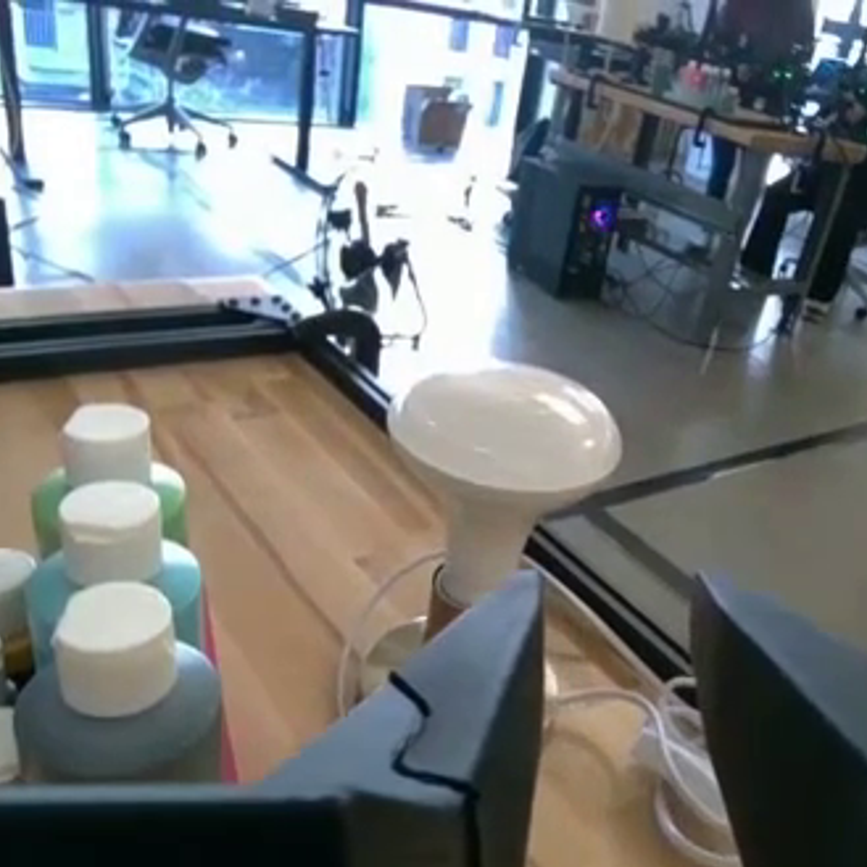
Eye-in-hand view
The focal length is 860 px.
The remaining forward travel before the fingers are even with the teal bottle at pixel (117, 538) is 12.1 cm.
